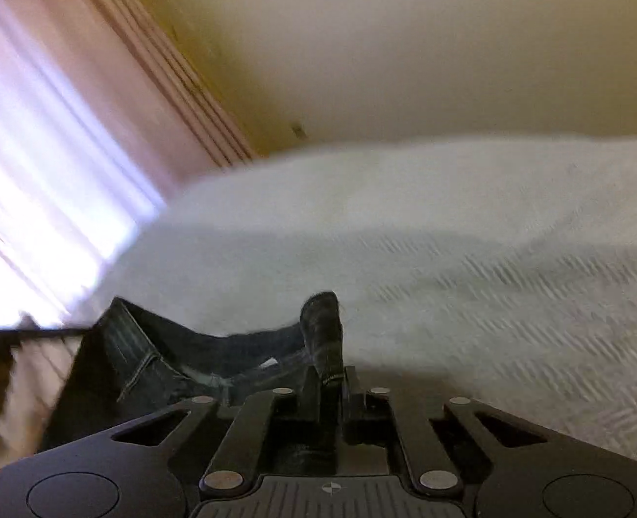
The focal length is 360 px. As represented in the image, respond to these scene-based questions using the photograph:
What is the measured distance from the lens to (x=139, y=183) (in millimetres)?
1627

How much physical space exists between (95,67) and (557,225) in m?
1.89

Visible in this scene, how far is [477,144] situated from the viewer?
0.46 m

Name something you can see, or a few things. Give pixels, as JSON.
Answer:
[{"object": "bed", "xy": [479, 266]}, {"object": "waistband", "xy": [160, 354]}]

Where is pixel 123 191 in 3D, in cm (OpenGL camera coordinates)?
(-96.1, 34.9, -157.9)

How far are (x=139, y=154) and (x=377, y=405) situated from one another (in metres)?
1.84

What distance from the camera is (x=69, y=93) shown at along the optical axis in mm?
1290

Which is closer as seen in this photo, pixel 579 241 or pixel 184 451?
pixel 184 451

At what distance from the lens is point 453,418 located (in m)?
0.08

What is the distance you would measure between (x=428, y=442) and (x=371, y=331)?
263 millimetres

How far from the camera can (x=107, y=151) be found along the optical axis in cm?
148.5

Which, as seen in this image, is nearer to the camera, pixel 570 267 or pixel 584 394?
pixel 584 394

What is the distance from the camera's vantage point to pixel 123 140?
1.52 metres

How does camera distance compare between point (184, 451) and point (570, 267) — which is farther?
point (570, 267)

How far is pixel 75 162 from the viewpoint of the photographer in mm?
1388

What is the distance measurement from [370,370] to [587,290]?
19.9 cm

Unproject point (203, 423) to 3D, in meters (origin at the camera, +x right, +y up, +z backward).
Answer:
(-0.027, -0.038, -0.074)

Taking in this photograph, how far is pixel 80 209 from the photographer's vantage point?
4.742ft
